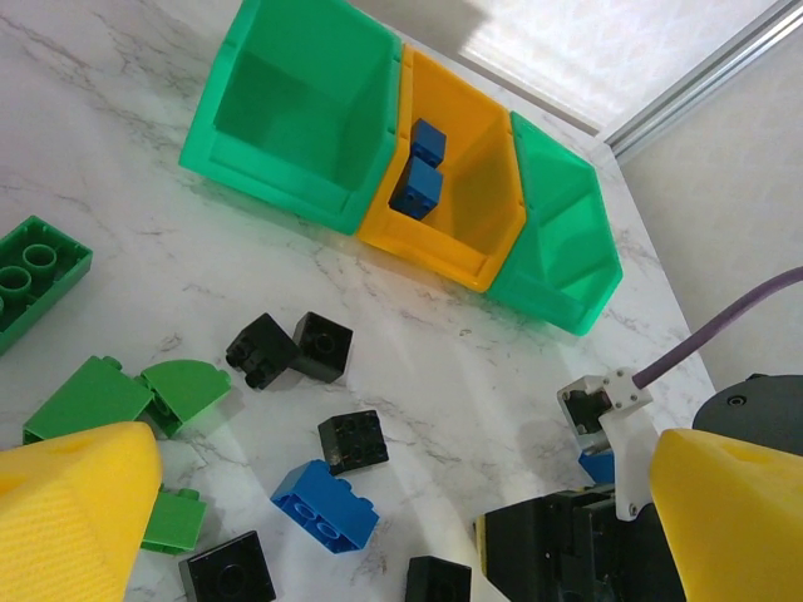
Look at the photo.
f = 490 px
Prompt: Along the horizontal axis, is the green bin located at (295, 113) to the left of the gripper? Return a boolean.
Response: true

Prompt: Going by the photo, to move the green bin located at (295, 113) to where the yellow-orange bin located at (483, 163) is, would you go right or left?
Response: right

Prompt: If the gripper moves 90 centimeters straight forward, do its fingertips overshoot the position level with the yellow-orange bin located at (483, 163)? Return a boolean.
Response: true

